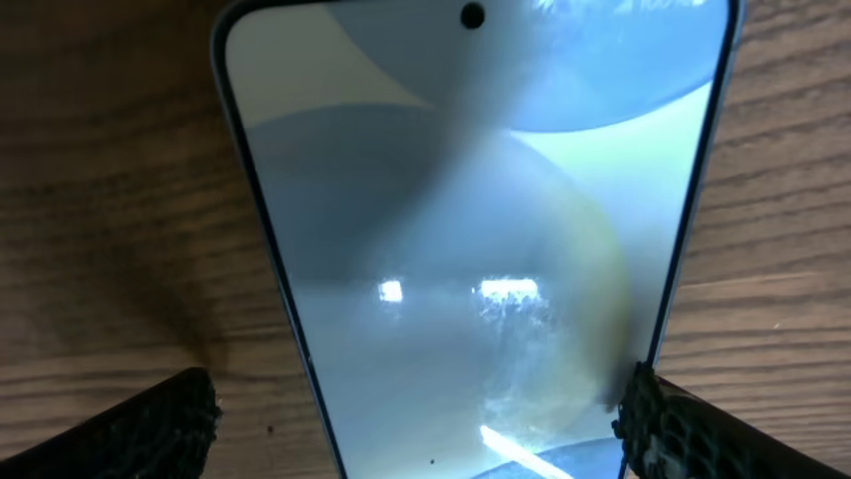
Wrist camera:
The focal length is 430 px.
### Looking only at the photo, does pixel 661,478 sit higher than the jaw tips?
no

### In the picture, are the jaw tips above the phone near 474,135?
no

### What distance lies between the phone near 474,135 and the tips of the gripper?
roughly 5.8 cm

